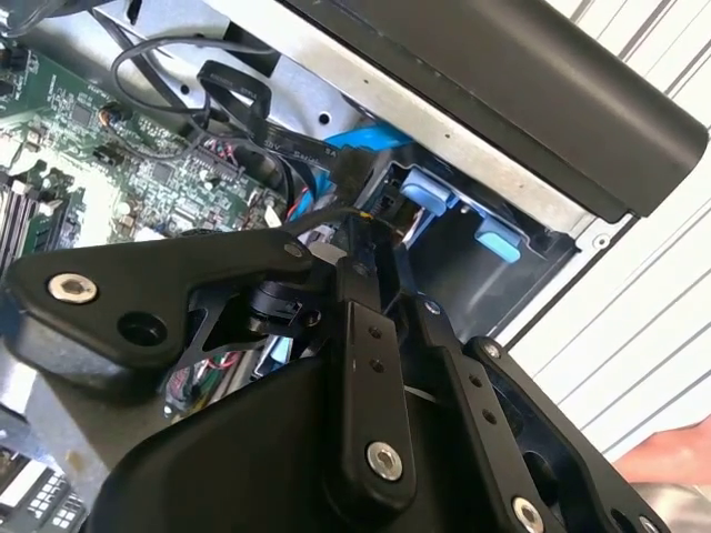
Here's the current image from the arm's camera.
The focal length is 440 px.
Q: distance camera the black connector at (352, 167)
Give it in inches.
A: 4.8
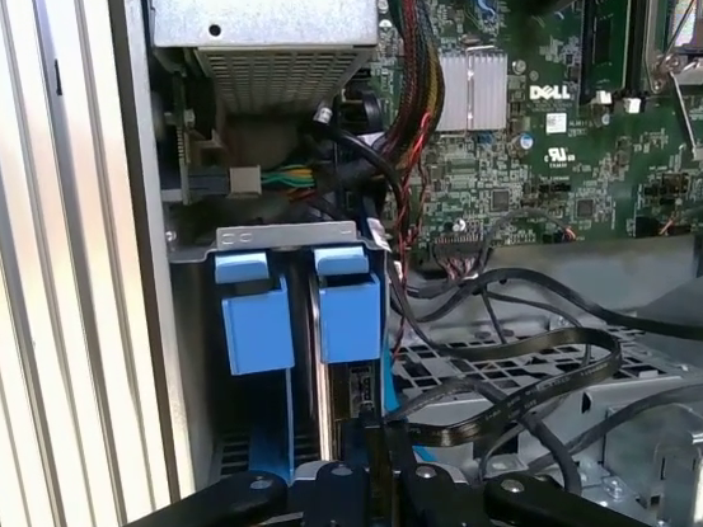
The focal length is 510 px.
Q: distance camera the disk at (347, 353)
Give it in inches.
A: 6.6
